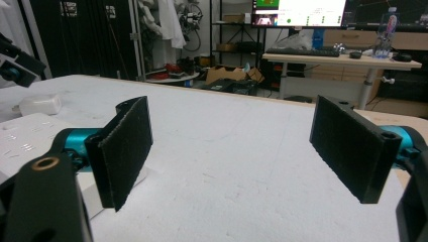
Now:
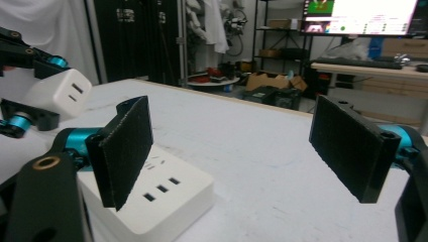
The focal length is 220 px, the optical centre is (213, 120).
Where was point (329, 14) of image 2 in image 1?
[276, 7]
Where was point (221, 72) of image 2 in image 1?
[180, 67]
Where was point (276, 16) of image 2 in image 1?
[230, 11]
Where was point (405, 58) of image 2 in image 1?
[341, 47]
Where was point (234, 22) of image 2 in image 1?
[190, 17]
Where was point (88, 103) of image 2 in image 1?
[20, 99]
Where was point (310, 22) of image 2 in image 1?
[259, 15]
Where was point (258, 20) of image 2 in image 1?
[214, 15]
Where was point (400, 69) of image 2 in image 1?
[337, 56]
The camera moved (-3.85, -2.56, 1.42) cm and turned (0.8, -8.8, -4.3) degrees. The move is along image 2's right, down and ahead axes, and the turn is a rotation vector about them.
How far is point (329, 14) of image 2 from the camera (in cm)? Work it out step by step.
Match in image 1: (276, 7)
Lens distortion: small
With the camera's turn undone = (276, 7) rotated by (-0.8, 8.8, 4.3) degrees = (323, 11)
Shift in x = 323 - 329 = -6 px, too small to triangulate
Depth ≈ 145.2 cm
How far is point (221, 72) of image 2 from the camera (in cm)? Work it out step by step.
Match in image 1: (180, 67)
Lens distortion: small
With the camera's turn undone = (180, 67) rotated by (-0.8, 8.8, 4.3) degrees = (218, 70)
Shift in x = 218 - 221 = -3 px, too small to triangulate
Depth ≈ 347.8 cm
